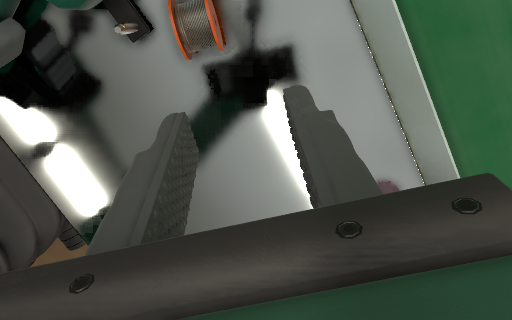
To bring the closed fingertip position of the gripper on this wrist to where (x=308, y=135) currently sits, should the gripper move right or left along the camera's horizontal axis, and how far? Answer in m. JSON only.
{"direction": "right", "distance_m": 0.026}

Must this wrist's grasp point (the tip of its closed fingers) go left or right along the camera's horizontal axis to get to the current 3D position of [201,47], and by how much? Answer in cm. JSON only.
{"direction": "left", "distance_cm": 2.4}

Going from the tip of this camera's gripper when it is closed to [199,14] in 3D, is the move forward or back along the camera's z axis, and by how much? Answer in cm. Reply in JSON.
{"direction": "forward", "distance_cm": 3.0}

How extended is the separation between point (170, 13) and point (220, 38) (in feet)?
0.11

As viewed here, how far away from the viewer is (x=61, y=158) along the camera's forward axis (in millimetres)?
276

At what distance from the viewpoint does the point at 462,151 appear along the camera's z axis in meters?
0.27

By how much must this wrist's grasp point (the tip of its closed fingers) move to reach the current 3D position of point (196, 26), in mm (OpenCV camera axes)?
(-25, -57, 31)

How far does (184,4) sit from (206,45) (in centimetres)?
2.5

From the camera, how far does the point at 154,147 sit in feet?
0.48

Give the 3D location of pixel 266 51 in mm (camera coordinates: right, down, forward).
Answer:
(7, -71, 251)

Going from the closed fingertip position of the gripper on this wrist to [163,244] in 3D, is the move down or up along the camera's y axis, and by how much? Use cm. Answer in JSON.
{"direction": "down", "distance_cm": 3.5}

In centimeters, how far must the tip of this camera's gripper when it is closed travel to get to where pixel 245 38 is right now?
8.8

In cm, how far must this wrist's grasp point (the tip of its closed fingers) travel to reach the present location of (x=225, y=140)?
8.9

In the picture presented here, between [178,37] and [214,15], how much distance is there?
0.03m

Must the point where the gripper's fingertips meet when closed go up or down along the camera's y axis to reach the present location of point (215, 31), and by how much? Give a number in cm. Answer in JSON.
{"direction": "up", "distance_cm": 5.4}

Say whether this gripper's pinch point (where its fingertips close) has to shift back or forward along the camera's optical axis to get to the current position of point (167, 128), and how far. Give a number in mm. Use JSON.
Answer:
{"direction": "back", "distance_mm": 21}

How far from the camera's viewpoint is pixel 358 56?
25.3 cm

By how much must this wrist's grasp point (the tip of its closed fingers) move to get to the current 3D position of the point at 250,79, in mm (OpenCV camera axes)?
(4, -36, 73)

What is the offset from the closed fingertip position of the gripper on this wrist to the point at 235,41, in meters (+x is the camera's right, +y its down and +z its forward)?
(-0.005, -0.059, 0.064)

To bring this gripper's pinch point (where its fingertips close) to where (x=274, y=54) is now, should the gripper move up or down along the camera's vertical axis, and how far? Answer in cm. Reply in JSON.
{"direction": "up", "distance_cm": 5.1}
